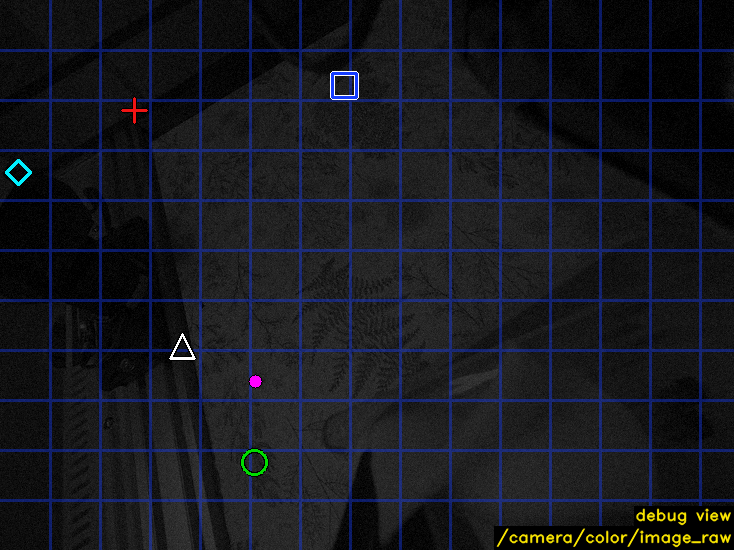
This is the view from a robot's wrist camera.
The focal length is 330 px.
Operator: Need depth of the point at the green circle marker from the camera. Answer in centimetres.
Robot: 26.4 cm
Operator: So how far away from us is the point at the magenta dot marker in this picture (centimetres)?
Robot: 29.5 cm
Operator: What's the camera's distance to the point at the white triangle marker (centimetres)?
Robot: 33.7 cm
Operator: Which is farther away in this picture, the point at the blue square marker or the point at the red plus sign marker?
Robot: The point at the red plus sign marker
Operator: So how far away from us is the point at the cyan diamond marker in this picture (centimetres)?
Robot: 25.8 cm
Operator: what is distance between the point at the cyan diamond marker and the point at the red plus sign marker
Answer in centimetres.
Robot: 34.3 cm
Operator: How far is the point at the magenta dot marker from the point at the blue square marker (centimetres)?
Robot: 36.4 cm
